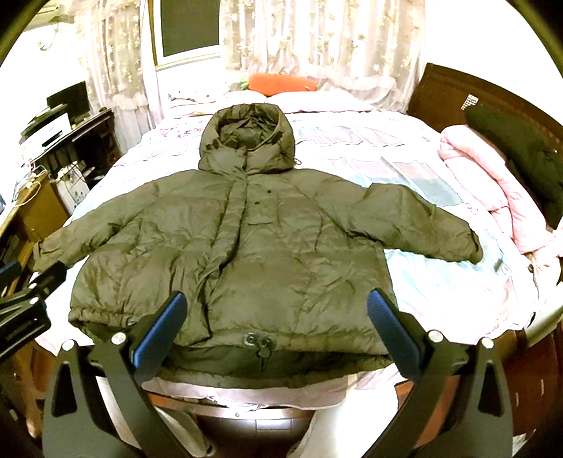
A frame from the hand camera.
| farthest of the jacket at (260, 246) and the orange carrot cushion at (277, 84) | the orange carrot cushion |
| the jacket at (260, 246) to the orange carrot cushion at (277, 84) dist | 1.38 m |
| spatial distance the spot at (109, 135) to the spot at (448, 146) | 2.48 m |
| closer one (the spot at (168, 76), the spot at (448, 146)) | the spot at (448, 146) |
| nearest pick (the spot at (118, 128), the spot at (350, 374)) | the spot at (350, 374) |
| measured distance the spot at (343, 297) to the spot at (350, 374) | 0.12 m |
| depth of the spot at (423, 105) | 1.30 m |
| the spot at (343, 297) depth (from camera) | 0.29 m |
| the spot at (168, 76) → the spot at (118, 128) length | 0.65 m |
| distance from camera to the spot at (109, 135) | 1.40 m |
